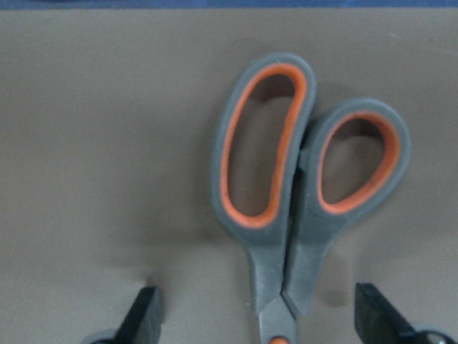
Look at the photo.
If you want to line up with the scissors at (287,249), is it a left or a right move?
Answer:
Right
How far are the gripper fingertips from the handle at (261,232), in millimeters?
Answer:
44 mm
